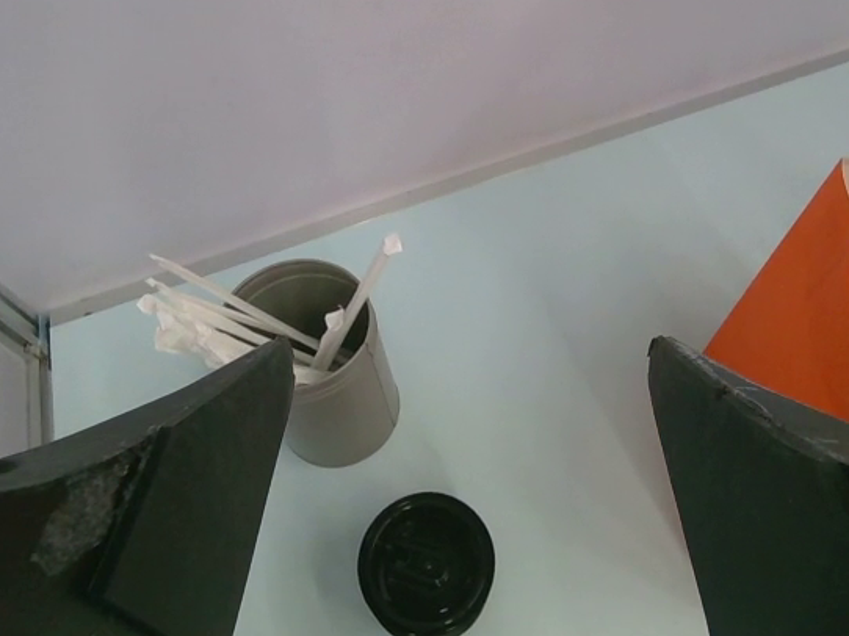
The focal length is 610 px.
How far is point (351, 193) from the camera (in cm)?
66.4
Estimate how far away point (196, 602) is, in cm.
9.8
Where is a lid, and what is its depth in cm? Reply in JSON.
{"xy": [426, 555], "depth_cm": 41.7}
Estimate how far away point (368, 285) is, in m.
0.412
